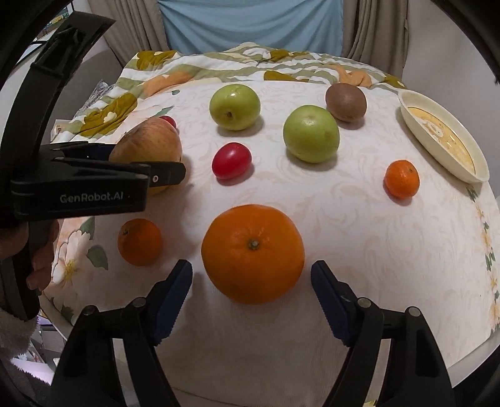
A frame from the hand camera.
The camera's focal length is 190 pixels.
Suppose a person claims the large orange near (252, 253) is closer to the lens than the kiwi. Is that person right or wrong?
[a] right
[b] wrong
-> a
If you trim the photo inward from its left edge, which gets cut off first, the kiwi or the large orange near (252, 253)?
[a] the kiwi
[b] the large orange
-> b
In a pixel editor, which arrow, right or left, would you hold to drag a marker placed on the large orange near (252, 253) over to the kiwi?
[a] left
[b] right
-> b
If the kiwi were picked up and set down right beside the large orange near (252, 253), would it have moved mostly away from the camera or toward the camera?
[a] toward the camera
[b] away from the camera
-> a
